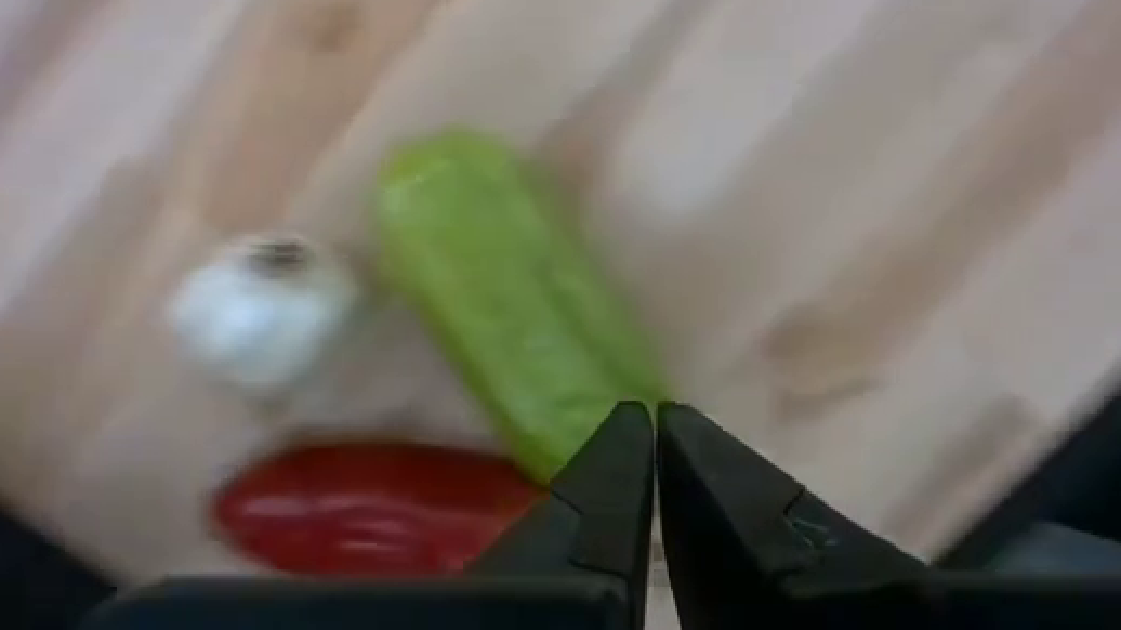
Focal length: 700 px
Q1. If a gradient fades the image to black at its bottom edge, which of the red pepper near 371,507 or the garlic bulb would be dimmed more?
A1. the red pepper

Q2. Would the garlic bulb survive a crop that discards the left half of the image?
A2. no

